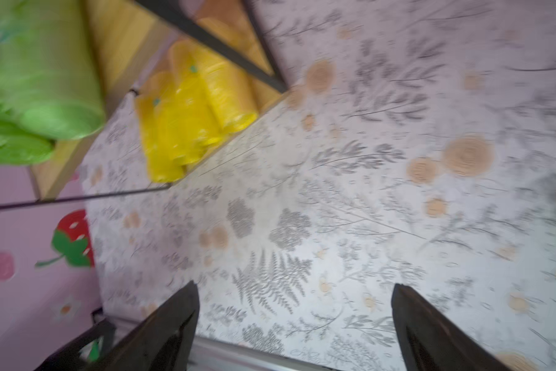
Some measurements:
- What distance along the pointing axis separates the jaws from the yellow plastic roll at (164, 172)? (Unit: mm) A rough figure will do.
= 254
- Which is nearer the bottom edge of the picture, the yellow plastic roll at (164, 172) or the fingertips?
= the fingertips
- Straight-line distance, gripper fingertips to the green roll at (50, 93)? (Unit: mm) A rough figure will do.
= 188
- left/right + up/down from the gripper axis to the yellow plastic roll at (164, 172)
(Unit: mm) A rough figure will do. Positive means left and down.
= [218, 54]
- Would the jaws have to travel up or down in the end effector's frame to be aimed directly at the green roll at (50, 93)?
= up
